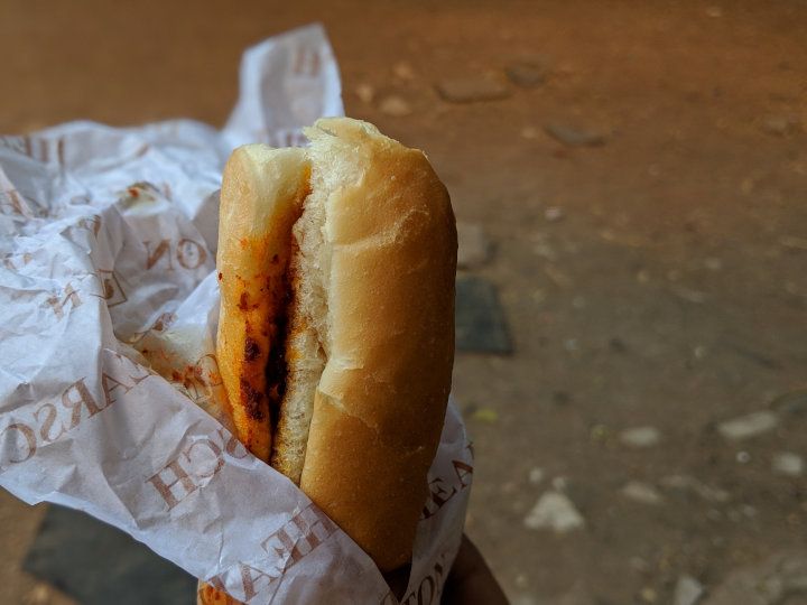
- What's the distance from my viewpoint to the point at (x=776, y=27) (centimetres)?
- Estimated at 36 cm.
- What distance separates the bread roll at (x=341, y=323) from the camera (centimetres)?
- About 32 cm.
- Could you estimate how far the point at (x=129, y=233) is from the camera (centimetres)?
- Somewhere near 38 cm.
